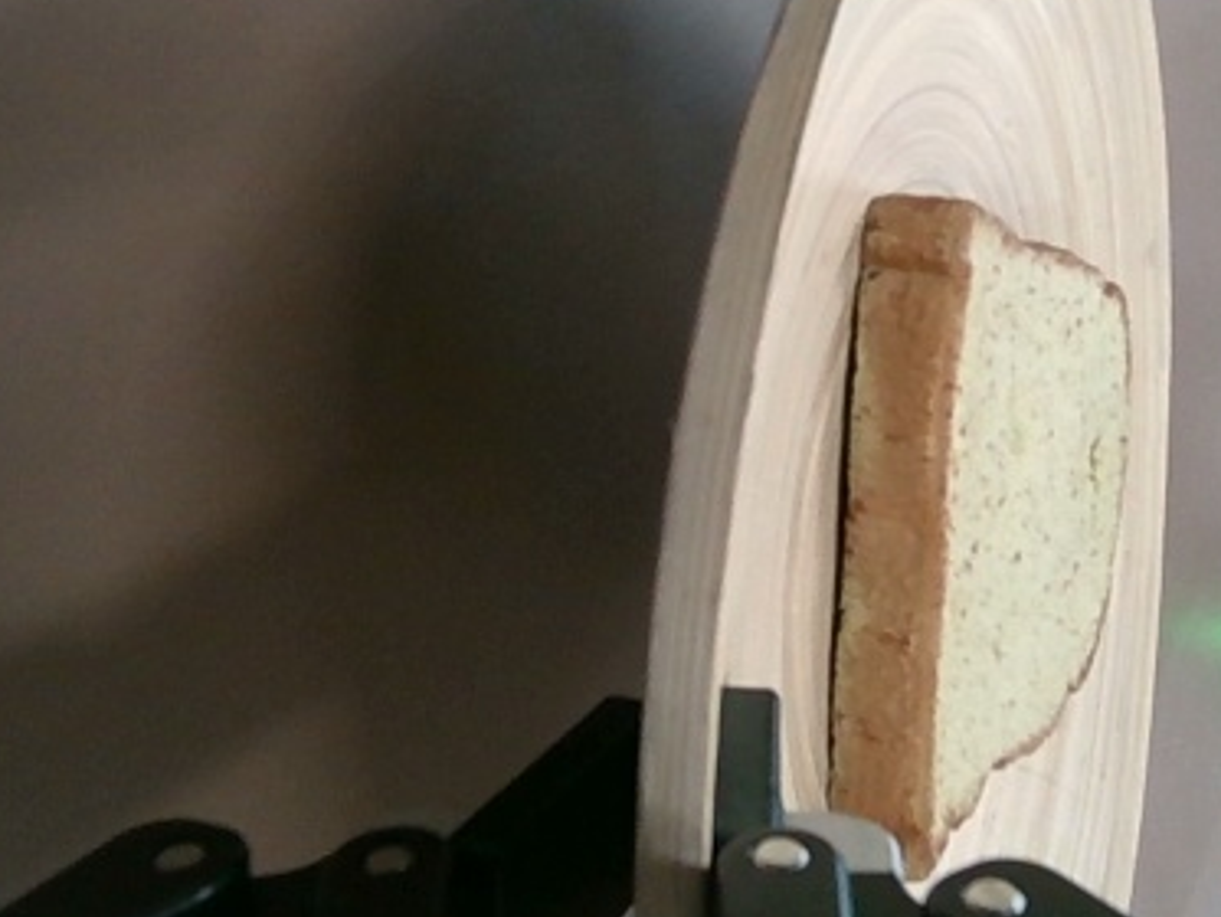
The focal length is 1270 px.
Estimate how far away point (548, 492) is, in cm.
25.6
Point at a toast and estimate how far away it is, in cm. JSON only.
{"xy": [1006, 483], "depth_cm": 24.1}
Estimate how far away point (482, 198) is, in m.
0.24
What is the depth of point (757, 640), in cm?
19.0
